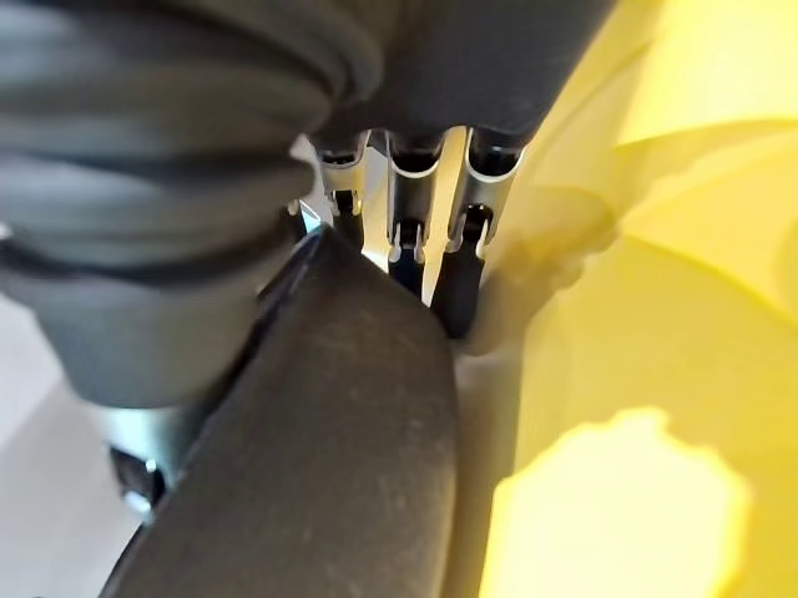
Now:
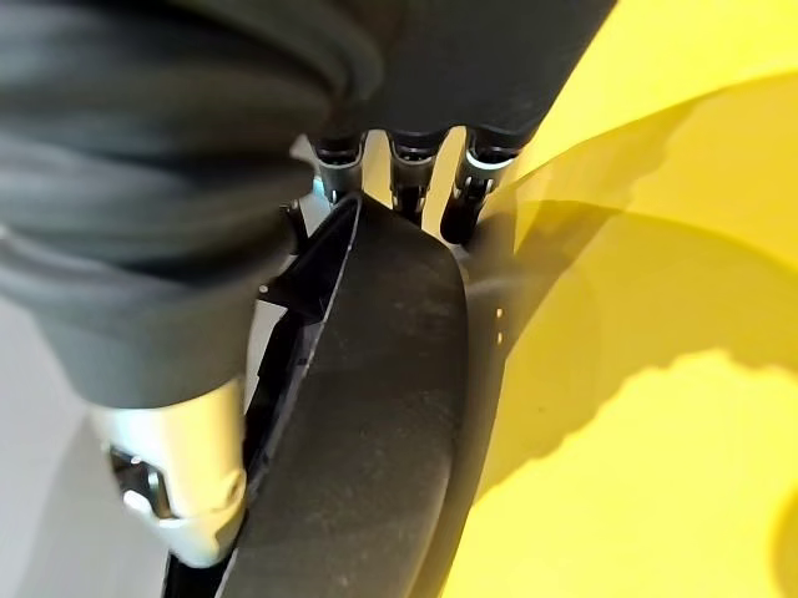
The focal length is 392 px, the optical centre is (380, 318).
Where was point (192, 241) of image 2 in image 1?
on the gripper
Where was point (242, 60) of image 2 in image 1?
on the gripper
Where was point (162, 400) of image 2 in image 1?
on the gripper
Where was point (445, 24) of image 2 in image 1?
on the gripper
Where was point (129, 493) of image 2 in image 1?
on the gripper
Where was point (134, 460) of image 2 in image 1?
on the gripper
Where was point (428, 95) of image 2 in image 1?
on the gripper
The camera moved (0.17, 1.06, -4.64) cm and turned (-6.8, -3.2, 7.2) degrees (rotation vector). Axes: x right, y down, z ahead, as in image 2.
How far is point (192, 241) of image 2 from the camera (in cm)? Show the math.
In image 1: it moves with the camera, so can't triangulate
Depth ≈ 5.1 cm
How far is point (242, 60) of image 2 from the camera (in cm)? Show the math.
In image 1: it moves with the camera, so can't triangulate
Depth ≈ 4.5 cm
